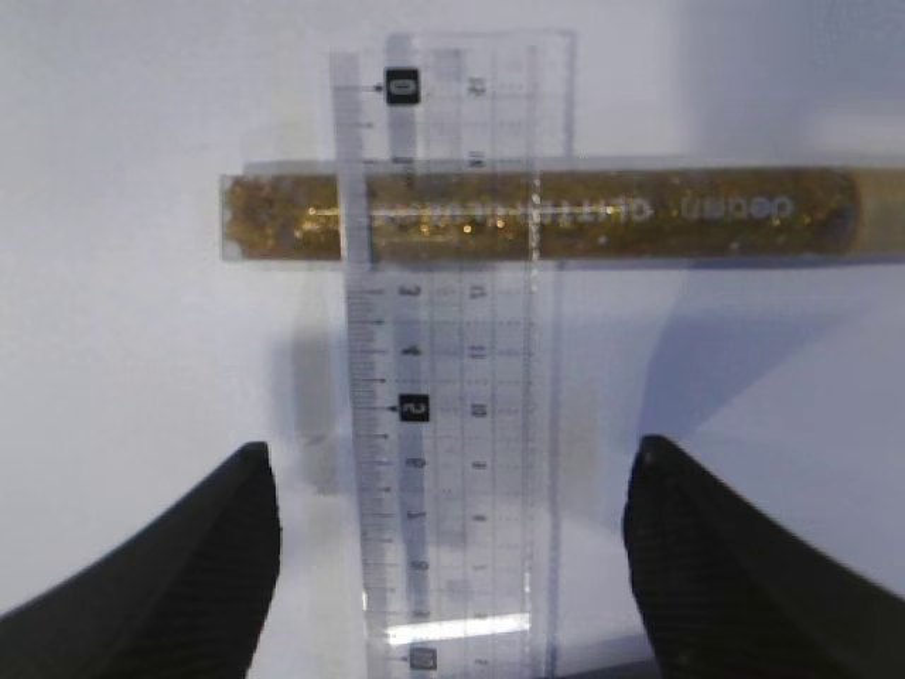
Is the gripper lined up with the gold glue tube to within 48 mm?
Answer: No.
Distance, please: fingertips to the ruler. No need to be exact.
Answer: 22 mm.
